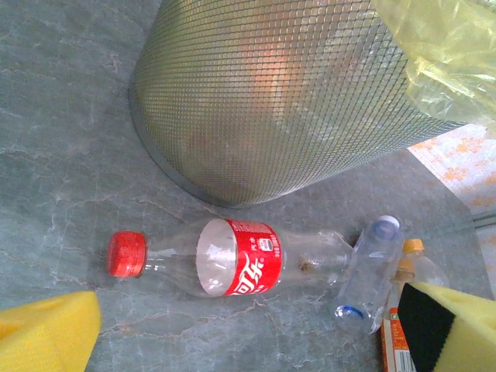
the bin at pixel (x=294, y=93) left-right relation to gripper - right
the red-label bottle at pixel (x=232, y=257) lateral offset - 1 centimeter to the left
the bin at pixel (x=294, y=93) offset above or below gripper aim (wrist camera) - 4 centimeters up
